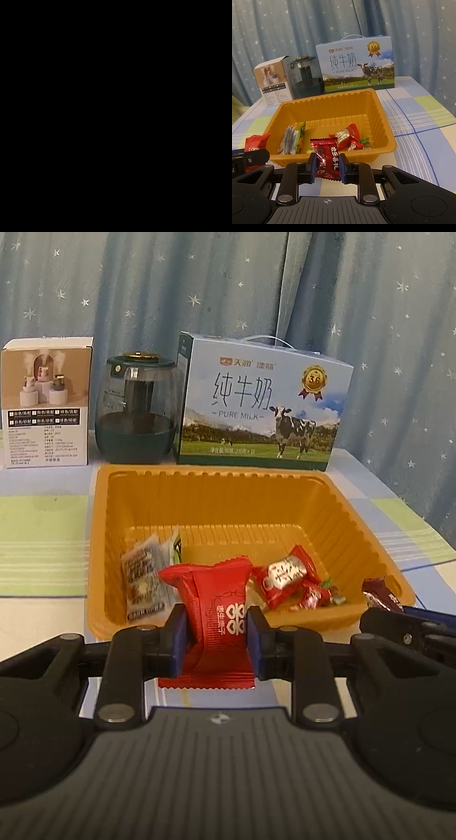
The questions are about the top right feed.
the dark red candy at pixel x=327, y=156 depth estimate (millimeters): 142
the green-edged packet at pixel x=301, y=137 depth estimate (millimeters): 333
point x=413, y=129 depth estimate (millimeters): 336
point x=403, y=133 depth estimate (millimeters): 333
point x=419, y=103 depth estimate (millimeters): 433
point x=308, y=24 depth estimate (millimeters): 695
